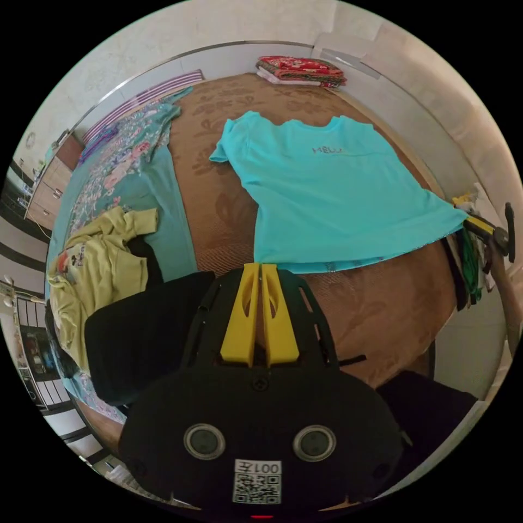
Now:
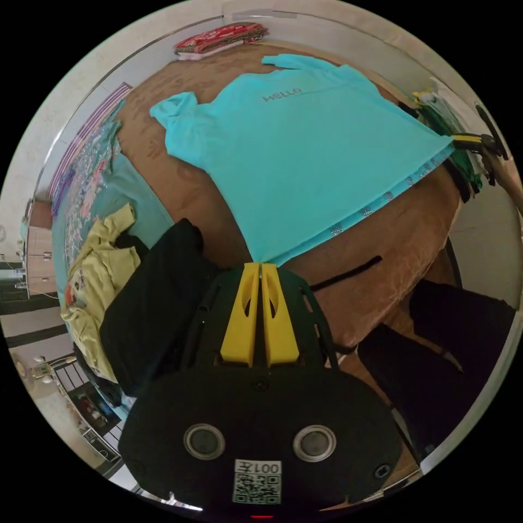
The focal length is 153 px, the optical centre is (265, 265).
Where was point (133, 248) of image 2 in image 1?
[145, 259]
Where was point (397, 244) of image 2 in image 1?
[387, 346]
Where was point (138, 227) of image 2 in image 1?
[156, 239]
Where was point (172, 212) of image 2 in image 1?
[197, 245]
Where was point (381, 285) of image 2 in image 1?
[360, 378]
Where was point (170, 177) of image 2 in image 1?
[206, 205]
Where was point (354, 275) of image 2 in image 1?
[341, 366]
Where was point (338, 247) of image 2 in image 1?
[337, 340]
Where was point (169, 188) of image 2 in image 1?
[201, 217]
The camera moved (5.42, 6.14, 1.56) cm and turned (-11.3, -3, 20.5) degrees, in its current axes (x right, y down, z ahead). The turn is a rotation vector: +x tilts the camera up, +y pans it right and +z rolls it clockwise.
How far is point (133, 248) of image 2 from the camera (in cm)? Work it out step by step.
Same point in image 1: (145, 259)
Lens distortion: too large to triangulate
Estimated depth ≈ 26.3 cm
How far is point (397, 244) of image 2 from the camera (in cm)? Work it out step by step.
Same point in image 1: (387, 346)
Lens distortion: too large to triangulate
Estimated depth ≈ 22.3 cm
